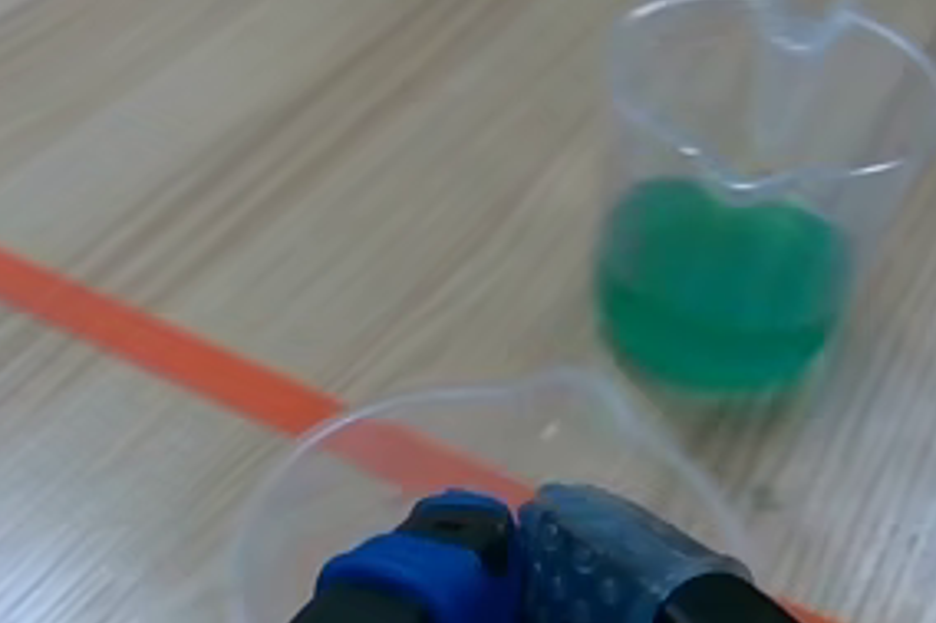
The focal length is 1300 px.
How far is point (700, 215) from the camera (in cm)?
34.0
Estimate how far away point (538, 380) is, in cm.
39.7
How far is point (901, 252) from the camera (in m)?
0.445
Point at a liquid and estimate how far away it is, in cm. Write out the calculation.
Location: (720, 291)
Endpoints: (599, 266), (838, 314)
Span in the image = √((838 - 599)² + (314 - 266)²) = 244 px
Physical span ≈ 7.0 cm
Depth = focal length × physical span / span in the image = 1300 × 7.0 / 244 = 37.3 cm
